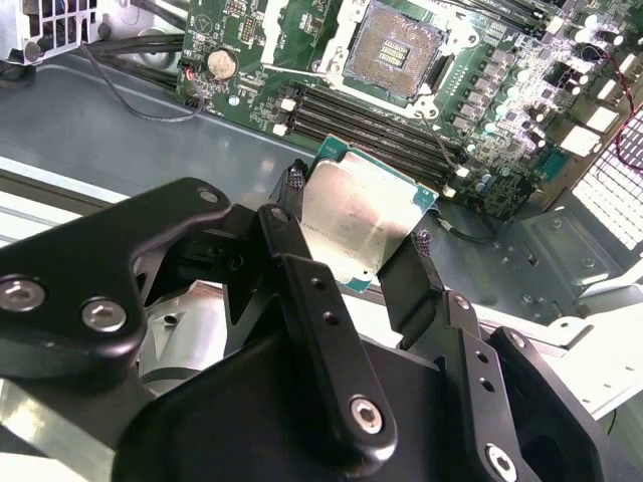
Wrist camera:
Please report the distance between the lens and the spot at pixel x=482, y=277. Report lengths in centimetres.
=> Close to 27.5 centimetres.
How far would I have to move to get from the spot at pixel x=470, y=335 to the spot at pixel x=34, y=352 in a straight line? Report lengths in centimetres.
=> 9.2 centimetres or so.
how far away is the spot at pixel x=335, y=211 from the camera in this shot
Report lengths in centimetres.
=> 14.6 centimetres from the camera.
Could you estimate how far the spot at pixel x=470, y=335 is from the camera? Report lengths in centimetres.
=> About 10.2 centimetres.
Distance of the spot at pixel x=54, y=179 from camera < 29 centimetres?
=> yes
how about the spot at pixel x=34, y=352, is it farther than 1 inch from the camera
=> yes
